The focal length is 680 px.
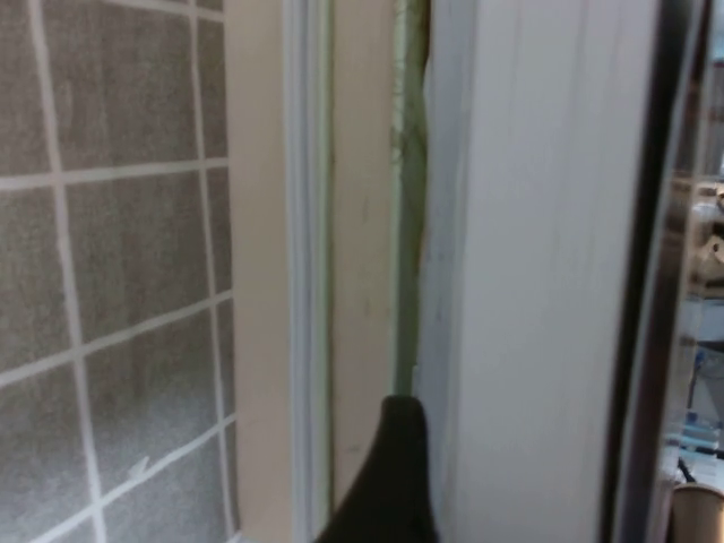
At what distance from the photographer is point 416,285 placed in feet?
0.542

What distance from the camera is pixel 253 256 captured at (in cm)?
20.2

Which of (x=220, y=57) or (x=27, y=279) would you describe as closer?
(x=27, y=279)

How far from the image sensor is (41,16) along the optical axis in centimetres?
14.3

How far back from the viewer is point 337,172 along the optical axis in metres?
0.163

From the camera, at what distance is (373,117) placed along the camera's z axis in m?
0.157

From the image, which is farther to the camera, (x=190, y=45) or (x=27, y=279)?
(x=190, y=45)

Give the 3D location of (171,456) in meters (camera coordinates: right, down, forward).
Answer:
(-0.051, 0.048, 0.189)

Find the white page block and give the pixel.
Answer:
(543, 273)

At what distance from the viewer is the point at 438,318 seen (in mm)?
166

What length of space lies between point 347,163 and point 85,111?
0.197 ft

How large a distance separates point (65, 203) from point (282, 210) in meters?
0.061

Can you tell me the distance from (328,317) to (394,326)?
0.057ft

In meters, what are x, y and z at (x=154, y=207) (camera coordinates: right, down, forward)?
(-0.052, -0.019, 0.176)

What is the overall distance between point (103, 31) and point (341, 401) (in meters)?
0.104

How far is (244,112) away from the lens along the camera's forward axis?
0.643ft

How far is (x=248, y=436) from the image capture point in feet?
0.698

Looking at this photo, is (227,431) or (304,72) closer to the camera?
(304,72)
